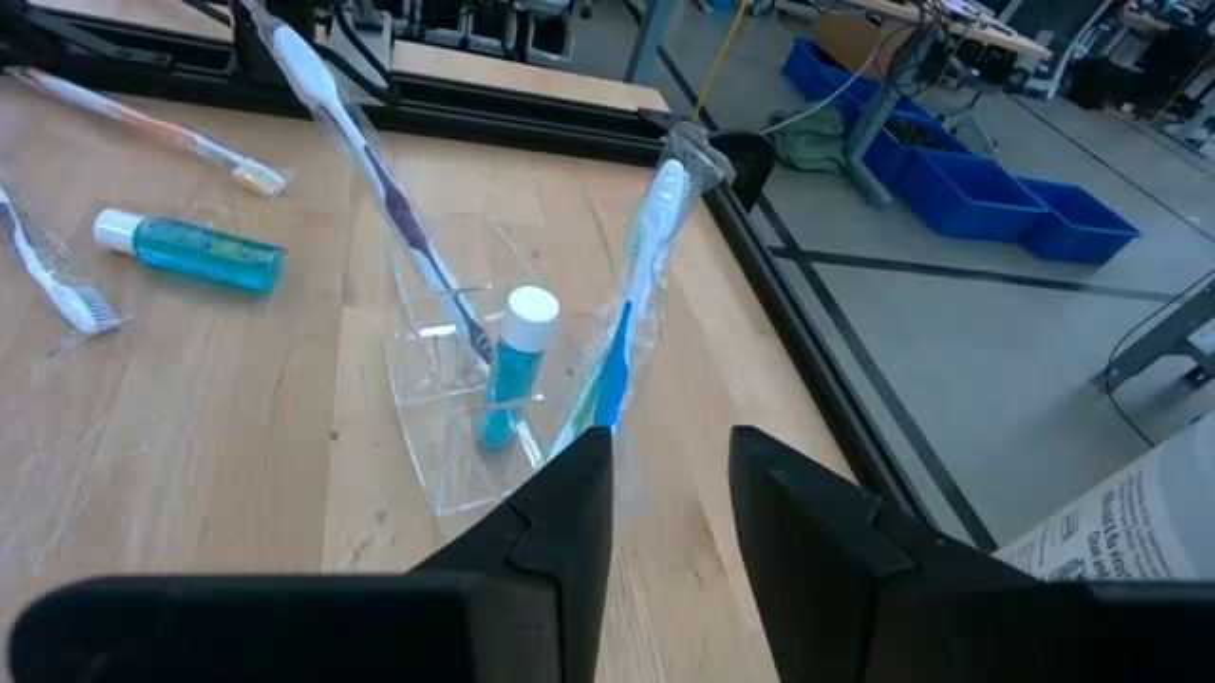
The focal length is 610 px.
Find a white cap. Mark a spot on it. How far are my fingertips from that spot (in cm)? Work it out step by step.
Where the fingertips would meet: pixel (669, 449), depth ≈ 10.9 cm
White cap: pixel (534, 310), depth ≈ 26.0 cm
Ahead = object depth - fingertip depth = 26.0 - 10.9 = 15.1 cm
Right of the fingertips ≈ -4.3 cm
Down from the fingertips ≈ -3.3 cm
Distance = √(ahead² + right² + down²) = √(15.1² + (-4.3)² + (-3.3)²) = 16.0 cm
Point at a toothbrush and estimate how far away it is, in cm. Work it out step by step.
Pixel: (251, 171)
Opposite edges: (24, 66), (281, 188)
Span in the image = √((281 - 24)² + (188 - 66)²) = 284 px
Real span ≈ 19.1 cm
Depth = focal length · real span / span in the image = 610 · 19.1 / 284 = 41.0 cm
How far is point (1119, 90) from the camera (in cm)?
469.4
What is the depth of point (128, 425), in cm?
27.3
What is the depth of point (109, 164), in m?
0.384
